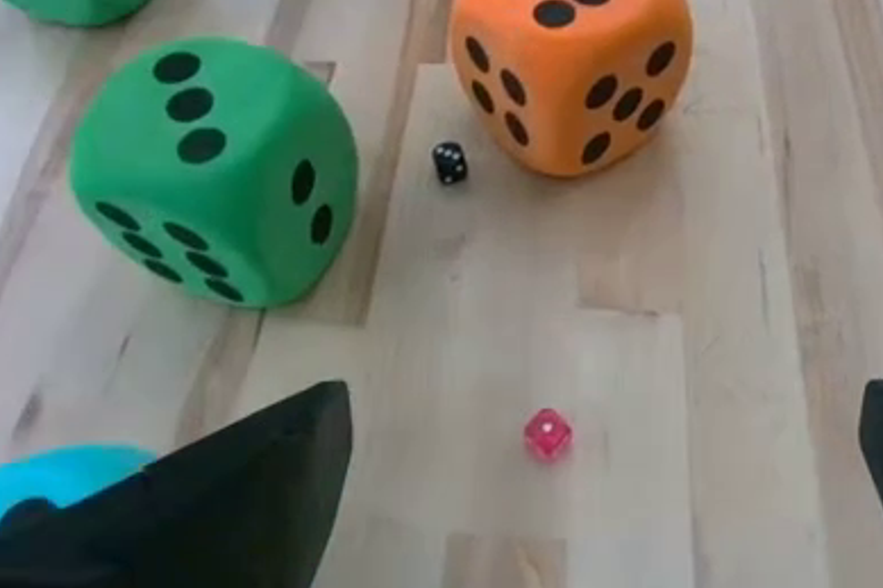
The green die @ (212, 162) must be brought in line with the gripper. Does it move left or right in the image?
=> Right
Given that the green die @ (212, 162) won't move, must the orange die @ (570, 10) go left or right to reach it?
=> Left
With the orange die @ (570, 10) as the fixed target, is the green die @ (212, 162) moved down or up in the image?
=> Up
